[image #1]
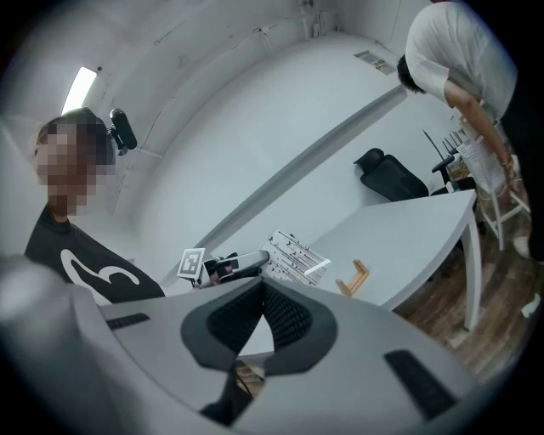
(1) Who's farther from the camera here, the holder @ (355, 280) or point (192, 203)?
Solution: Point (192, 203)
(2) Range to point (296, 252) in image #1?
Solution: ~248 millimeters
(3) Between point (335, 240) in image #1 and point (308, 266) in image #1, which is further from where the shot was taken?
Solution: Point (335, 240) in image #1
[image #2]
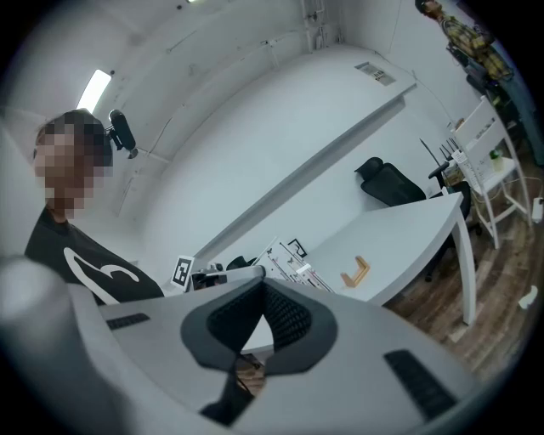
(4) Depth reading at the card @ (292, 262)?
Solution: ~188 millimeters
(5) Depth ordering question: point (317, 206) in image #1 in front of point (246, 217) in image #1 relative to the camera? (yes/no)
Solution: Yes
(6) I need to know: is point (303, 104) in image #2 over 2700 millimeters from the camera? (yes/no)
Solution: No
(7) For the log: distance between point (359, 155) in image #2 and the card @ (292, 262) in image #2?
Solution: ~1423 millimeters
